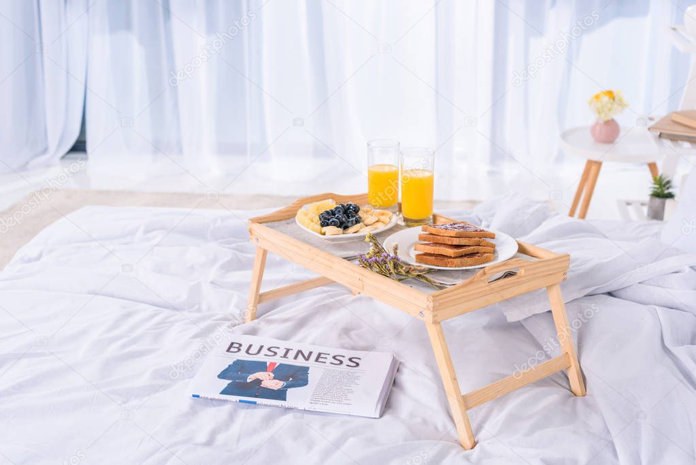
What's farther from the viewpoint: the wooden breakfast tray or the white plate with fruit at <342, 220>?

The white plate with fruit.

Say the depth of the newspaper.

Approximately 1.73 m.

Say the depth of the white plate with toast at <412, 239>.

Approximately 1.83 m.

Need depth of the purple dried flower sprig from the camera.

Approximately 1.70 m.

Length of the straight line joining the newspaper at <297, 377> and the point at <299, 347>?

Approximately 0.09 m.

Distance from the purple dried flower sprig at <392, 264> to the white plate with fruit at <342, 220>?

Approximately 0.20 m.

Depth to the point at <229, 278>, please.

Approximately 2.12 m.

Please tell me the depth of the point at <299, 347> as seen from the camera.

Approximately 1.82 m.

